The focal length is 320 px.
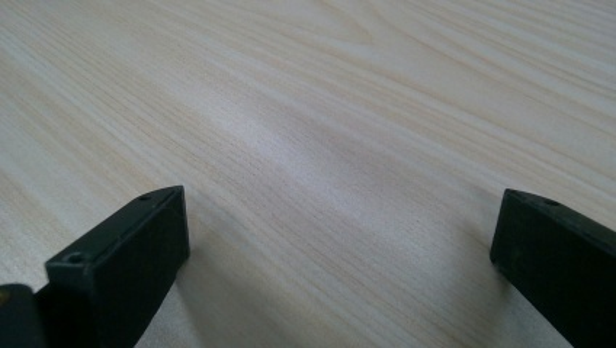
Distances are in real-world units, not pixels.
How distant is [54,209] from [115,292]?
0.244 feet

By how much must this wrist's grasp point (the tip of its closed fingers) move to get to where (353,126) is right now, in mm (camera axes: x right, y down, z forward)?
(9, -24, 8)

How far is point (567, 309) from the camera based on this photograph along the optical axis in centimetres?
6.4

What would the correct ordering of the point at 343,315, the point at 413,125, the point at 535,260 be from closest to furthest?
1. the point at 535,260
2. the point at 343,315
3. the point at 413,125

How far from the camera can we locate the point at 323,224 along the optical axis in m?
0.103

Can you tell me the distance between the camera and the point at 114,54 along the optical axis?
0.449 feet

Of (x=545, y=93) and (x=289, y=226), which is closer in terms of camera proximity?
(x=289, y=226)

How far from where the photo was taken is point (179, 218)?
7.7 cm

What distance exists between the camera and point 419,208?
10.6 cm

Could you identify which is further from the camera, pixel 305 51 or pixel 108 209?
pixel 305 51

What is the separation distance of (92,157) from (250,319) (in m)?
0.082

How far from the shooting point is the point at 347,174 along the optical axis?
0.365ft

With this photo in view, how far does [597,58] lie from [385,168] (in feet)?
0.364

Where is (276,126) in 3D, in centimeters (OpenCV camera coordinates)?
(-1.2, -1.8, 12.0)

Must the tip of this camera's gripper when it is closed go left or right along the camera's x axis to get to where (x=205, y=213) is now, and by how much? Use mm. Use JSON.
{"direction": "left", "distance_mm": 43}

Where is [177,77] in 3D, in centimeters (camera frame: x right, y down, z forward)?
(-5.4, -4.0, 13.1)

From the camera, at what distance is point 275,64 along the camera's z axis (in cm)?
13.4

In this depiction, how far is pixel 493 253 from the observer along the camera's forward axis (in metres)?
0.096

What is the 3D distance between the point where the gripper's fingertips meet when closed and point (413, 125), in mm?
41

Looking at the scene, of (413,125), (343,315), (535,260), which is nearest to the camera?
(535,260)

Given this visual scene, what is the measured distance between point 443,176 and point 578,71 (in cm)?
8.3

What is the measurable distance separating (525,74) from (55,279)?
0.165m

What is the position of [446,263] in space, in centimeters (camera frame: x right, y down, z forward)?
(4.3, 2.8, 9.8)

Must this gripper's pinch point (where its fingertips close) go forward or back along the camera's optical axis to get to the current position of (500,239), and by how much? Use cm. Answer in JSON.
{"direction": "back", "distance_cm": 2.7}

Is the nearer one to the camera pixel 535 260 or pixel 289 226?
pixel 535 260

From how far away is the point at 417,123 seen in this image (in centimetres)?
12.1
